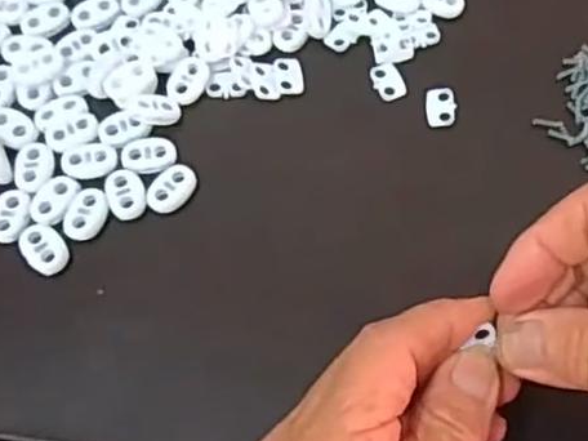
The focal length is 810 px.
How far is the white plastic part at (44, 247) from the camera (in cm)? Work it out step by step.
Opposite edges: (27, 227), (61, 272)
Physical span ≈ 2.3 cm
Span in pixels = √((61 - 27)² + (272 - 227)²) = 56 px
Distance from the camera = focal length · physical span / span in pixels = 810 · 2.3 / 56 = 33.3 cm
